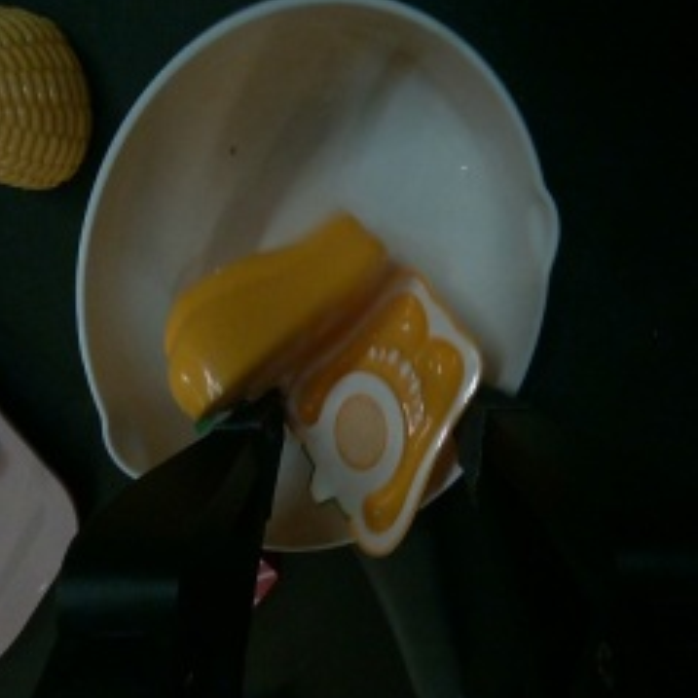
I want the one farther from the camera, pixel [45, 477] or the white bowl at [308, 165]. pixel [45, 477]
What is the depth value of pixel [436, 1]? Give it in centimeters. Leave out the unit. 12.6
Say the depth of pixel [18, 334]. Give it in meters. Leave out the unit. 0.164
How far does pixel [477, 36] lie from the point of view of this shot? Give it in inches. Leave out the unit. 5.0
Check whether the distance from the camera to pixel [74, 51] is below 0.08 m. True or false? False.
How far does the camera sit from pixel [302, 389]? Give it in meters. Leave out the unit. 0.130
